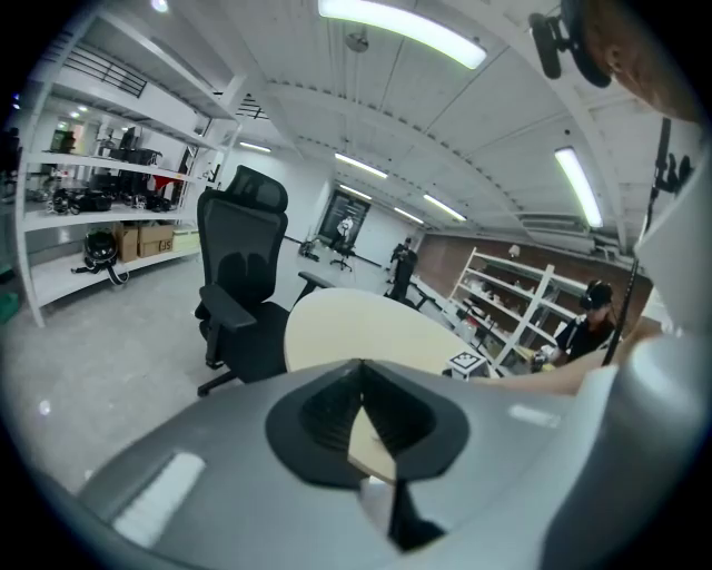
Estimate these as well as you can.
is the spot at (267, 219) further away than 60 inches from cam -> No
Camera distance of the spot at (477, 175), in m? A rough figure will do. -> 1.96 meters
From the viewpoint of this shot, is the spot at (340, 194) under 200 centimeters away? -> No
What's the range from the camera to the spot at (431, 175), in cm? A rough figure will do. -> 281 centimeters
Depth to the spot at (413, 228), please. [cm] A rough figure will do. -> 468 centimeters
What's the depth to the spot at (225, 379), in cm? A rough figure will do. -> 61 centimeters
